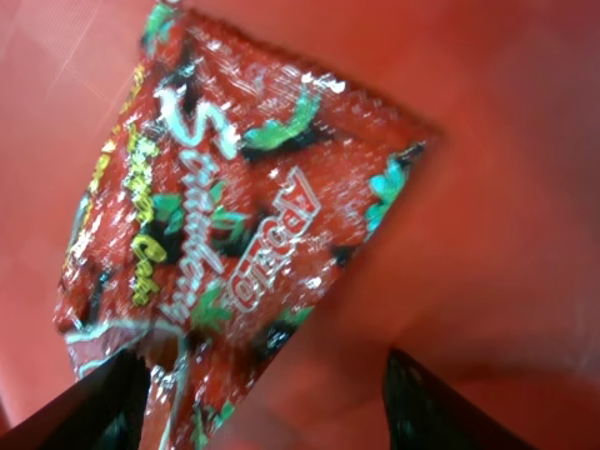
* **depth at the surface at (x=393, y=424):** 3.5 inches.
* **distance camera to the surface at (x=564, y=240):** 3.3 inches.
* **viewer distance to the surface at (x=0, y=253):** 3.8 inches.
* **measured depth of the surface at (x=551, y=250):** 3.4 inches.
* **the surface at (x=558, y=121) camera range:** 3.0 inches.
